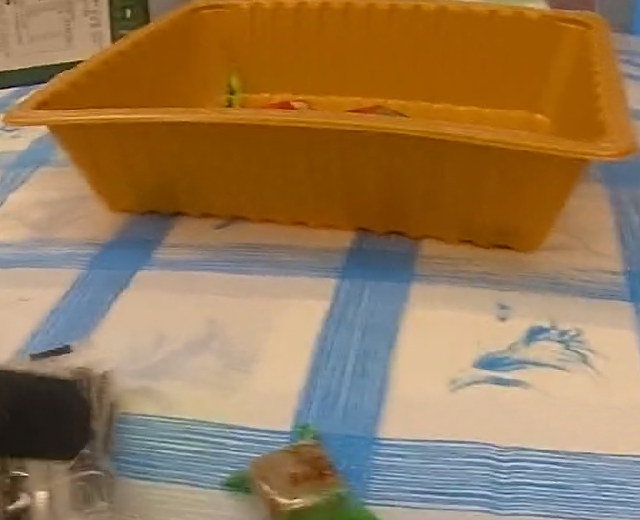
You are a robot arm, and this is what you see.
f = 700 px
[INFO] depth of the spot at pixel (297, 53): 0.47 m.
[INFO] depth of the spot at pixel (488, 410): 0.22 m.
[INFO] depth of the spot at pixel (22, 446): 0.12 m.
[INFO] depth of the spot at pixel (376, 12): 0.44 m.
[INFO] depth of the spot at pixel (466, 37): 0.43 m.
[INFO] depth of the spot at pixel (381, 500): 0.19 m.
